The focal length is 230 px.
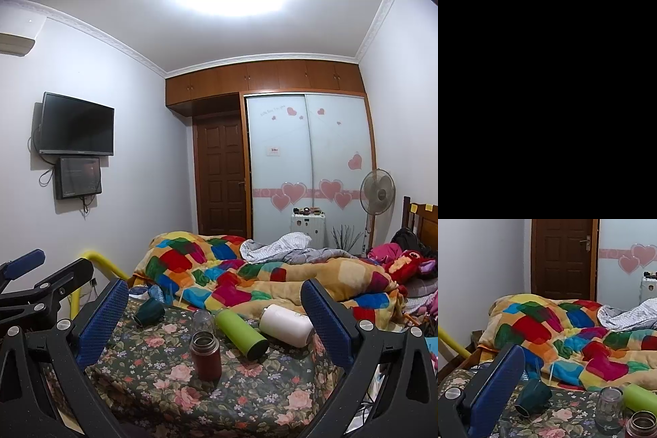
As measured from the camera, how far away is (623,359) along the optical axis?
916 mm

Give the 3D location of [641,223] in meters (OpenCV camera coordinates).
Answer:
(0.921, -1.061, 1.999)

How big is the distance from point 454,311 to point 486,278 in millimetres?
580

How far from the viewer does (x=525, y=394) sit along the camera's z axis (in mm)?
552

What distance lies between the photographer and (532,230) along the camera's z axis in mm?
2944

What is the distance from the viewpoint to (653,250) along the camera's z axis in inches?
81.12

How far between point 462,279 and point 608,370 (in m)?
1.46

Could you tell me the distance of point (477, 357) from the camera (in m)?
1.06

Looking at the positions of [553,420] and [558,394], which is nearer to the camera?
[553,420]

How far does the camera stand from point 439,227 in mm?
1414

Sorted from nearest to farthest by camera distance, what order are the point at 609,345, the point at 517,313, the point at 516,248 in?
1. the point at 609,345
2. the point at 517,313
3. the point at 516,248

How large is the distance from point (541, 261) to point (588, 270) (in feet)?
2.15

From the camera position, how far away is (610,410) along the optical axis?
0.47m

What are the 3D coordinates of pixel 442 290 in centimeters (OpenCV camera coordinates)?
(-80.3, -22.9, 157.9)

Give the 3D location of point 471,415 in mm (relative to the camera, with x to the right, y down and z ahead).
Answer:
(-34, 36, 88)

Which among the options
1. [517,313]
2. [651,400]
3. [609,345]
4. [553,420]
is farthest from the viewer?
[517,313]

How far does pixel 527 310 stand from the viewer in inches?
44.79

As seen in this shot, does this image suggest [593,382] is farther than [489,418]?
Yes

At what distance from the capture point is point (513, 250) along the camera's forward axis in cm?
274.8

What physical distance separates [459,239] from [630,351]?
1529 mm

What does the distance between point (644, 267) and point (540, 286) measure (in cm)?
152.1

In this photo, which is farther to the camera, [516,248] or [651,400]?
[516,248]

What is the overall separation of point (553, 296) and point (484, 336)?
7.121 ft
